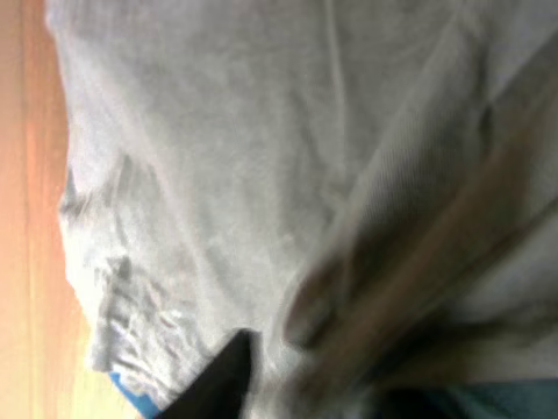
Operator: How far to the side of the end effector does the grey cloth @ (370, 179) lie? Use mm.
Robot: right 20 millimetres
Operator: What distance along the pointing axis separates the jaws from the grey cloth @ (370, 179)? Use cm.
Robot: 3.3 centimetres
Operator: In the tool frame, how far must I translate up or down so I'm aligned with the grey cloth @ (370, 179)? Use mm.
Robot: up 32 millimetres
